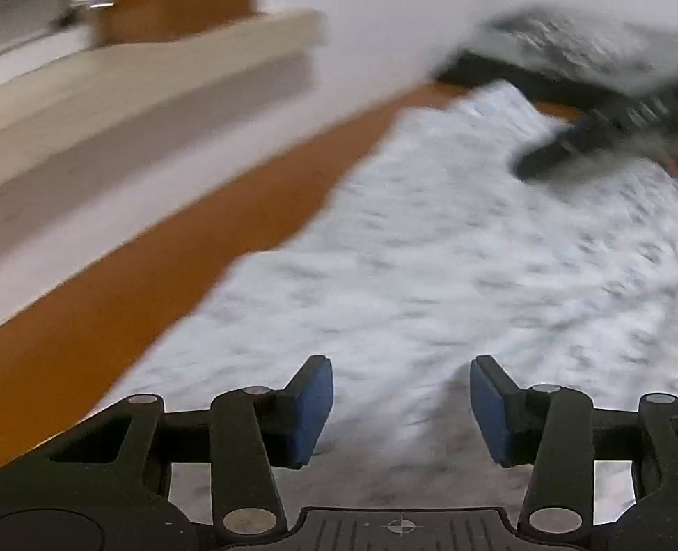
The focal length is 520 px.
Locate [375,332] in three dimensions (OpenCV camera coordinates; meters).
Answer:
(0.015, 0.024, 0.218)

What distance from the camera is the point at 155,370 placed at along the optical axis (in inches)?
8.35

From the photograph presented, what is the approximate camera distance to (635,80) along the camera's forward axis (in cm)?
44.5

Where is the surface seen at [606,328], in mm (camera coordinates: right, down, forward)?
(110, 23, 196)

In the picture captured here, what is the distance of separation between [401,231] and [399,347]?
0.287 ft

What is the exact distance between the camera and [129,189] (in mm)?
320

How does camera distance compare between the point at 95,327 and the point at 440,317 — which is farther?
the point at 95,327

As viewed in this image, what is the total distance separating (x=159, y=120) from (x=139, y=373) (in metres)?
0.183

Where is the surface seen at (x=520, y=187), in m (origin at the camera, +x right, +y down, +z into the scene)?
(0.108, -0.053, 0.297)

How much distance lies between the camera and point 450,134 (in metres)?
0.365

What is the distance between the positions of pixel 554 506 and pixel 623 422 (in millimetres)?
37

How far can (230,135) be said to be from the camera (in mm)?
374

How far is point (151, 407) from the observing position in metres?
0.099

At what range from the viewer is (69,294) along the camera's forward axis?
0.288 meters

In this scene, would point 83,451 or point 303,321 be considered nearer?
point 83,451

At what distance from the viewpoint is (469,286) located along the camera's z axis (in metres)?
0.232

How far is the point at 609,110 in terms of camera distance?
24.3 cm

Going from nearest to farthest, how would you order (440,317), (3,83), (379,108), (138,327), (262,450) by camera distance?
1. (262,450)
2. (440,317)
3. (138,327)
4. (3,83)
5. (379,108)

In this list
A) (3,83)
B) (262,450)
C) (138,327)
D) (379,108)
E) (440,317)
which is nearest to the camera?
(262,450)

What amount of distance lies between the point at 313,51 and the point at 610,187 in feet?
0.869

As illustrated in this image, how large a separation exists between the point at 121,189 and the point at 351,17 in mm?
259

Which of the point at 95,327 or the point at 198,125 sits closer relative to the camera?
the point at 95,327

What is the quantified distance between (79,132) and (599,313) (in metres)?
0.268
